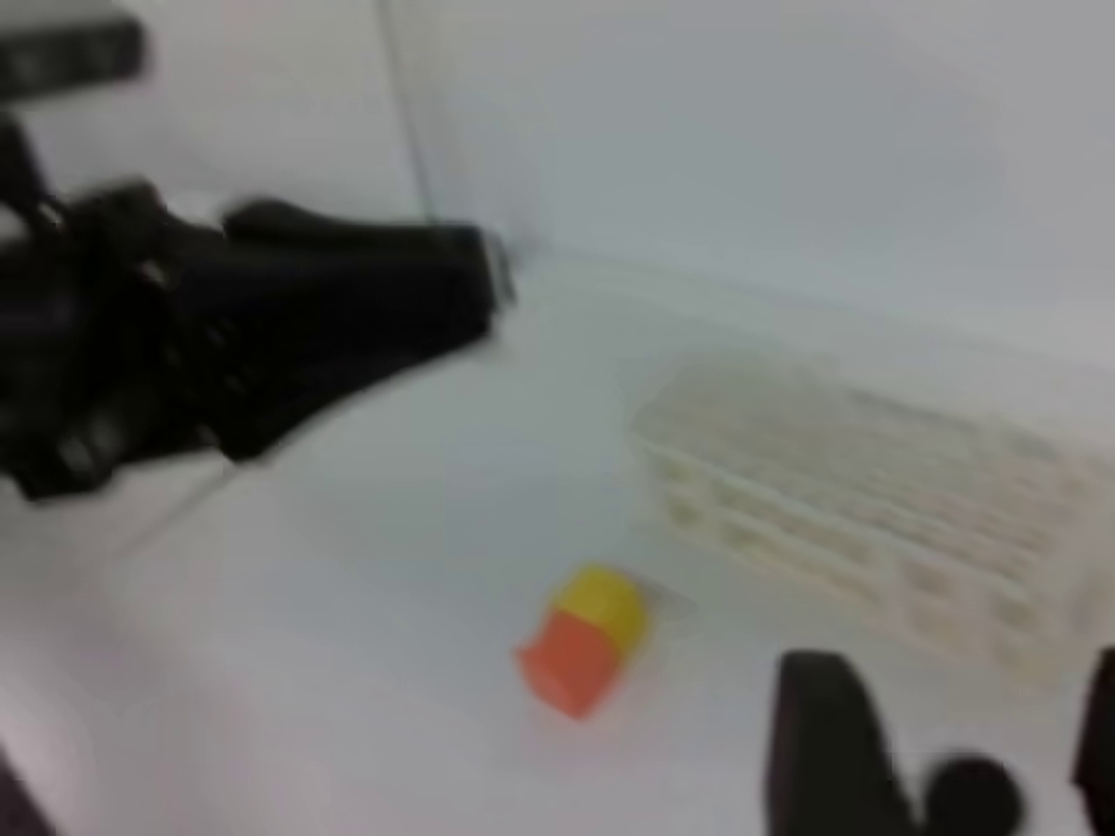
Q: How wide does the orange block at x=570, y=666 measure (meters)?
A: 0.045 m
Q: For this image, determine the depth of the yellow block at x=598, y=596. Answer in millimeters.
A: 539 mm
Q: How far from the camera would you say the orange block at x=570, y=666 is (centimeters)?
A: 51.5 cm
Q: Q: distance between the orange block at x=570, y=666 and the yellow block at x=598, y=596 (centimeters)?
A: 4.1 cm
